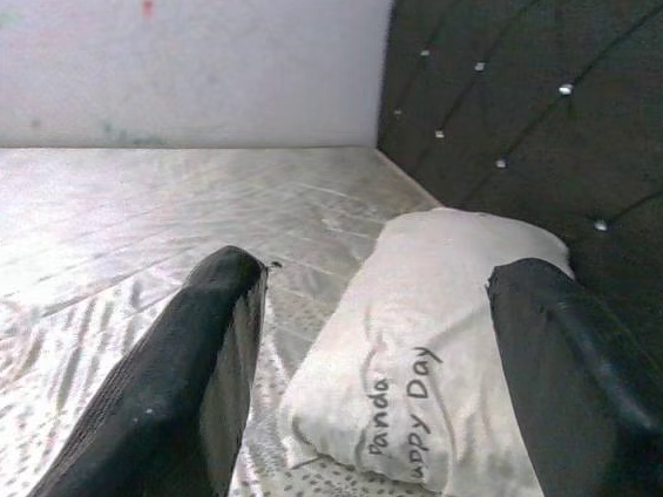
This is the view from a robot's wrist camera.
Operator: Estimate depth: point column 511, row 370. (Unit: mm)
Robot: 99 mm
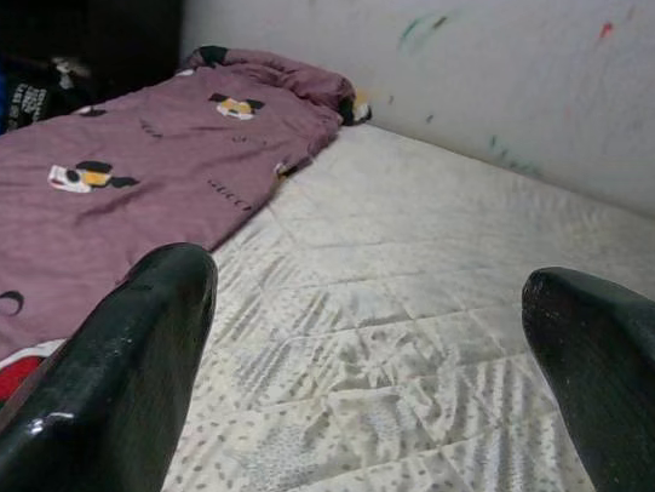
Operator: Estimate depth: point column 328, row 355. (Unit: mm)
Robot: 596 mm
